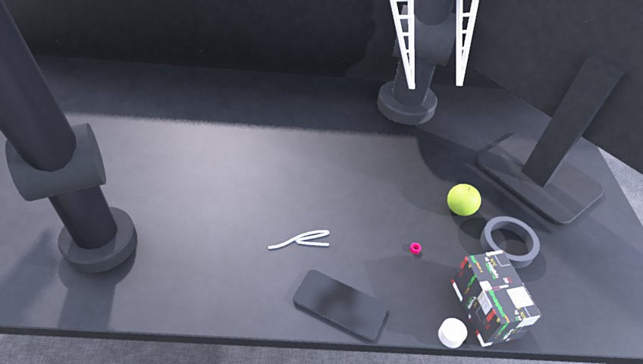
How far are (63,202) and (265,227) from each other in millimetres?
322

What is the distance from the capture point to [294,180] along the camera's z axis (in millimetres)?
888

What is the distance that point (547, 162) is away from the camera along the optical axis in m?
0.878

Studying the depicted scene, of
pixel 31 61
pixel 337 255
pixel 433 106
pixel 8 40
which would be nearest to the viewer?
pixel 8 40

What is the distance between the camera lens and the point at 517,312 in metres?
0.643

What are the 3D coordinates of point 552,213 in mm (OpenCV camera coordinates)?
(447, 61, 866)

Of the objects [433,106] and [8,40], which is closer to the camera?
[8,40]

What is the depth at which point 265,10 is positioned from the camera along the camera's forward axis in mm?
1037

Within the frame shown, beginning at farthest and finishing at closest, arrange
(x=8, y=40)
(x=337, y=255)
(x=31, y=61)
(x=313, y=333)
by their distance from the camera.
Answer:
(x=337, y=255), (x=313, y=333), (x=31, y=61), (x=8, y=40)

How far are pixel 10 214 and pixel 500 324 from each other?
0.825 meters

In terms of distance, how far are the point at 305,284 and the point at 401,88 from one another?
0.507 m

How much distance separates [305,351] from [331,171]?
2.759 feet

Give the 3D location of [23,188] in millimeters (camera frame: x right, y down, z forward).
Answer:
(-379, 8, 569)

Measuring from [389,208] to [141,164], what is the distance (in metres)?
0.495

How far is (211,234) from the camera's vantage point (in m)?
0.788

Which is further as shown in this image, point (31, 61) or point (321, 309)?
point (321, 309)

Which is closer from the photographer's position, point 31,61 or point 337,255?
point 31,61

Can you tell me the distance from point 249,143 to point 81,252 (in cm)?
38.4

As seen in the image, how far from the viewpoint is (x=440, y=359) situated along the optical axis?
1.521 metres

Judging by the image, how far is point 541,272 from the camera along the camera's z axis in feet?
2.576

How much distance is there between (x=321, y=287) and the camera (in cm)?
72.5

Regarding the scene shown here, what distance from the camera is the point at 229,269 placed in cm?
74.5

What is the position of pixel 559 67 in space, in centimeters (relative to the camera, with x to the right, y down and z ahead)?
(43.0, -20.6, 80.7)
